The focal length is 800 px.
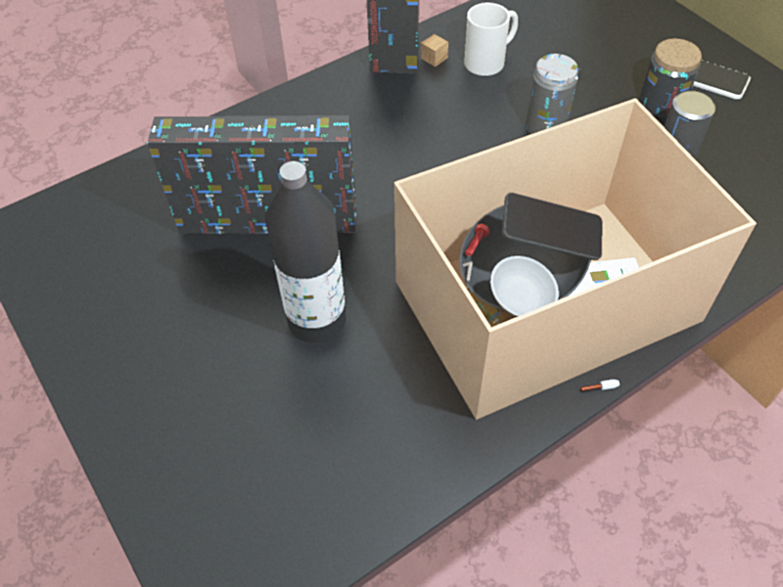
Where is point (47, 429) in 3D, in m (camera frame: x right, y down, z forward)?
(-0.868, 0.344, 2.018)

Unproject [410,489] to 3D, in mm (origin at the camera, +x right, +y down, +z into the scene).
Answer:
(25, 254, 1037)

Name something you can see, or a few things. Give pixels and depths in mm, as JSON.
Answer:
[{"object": "phone", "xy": [552, 226], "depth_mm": 1049}, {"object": "plug", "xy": [601, 385], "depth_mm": 1112}]

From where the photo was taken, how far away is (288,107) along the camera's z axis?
1471 mm

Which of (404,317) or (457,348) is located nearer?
(457,348)

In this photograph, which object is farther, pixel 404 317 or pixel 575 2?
pixel 575 2

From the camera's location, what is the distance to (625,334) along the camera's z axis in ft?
3.587

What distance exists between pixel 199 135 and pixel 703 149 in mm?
854

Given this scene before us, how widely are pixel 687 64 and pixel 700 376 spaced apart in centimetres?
99.6

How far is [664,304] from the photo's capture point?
1.074 meters

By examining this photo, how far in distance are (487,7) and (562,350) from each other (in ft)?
2.445

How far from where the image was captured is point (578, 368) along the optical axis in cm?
111.4

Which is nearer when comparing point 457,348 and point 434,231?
point 457,348

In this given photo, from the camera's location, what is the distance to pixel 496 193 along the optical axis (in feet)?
3.820

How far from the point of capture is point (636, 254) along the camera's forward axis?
1.253 meters

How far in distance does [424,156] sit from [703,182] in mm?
493

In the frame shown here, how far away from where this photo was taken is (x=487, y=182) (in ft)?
3.726

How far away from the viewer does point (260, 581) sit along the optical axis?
3.187 feet
